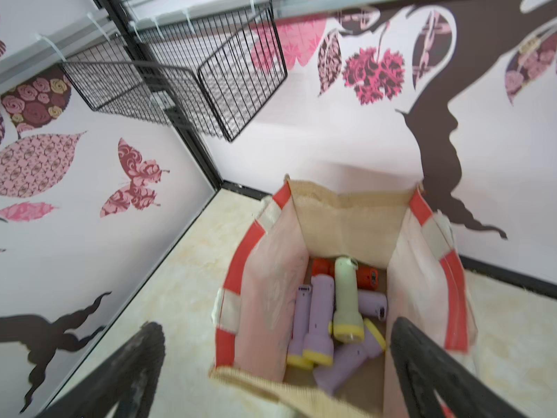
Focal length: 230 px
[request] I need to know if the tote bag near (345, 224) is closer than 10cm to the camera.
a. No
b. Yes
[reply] a
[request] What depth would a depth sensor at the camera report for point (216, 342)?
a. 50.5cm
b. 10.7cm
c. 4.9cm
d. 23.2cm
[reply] d
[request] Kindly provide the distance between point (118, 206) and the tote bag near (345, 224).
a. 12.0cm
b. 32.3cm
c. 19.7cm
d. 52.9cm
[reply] d
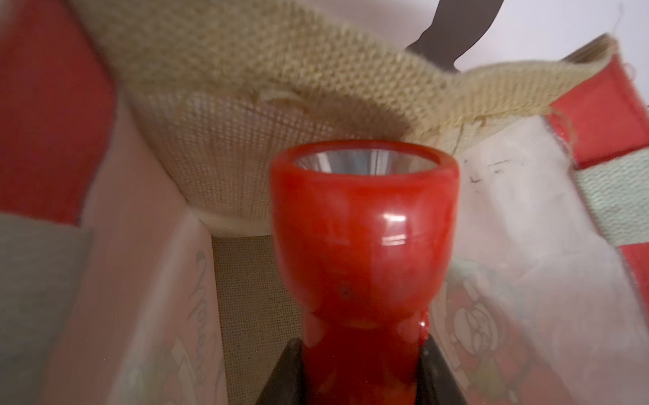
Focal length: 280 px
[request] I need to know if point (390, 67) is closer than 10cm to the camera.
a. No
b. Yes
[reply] b
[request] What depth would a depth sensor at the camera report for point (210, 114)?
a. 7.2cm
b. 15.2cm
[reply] a
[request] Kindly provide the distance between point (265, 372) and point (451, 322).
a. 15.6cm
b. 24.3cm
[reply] a
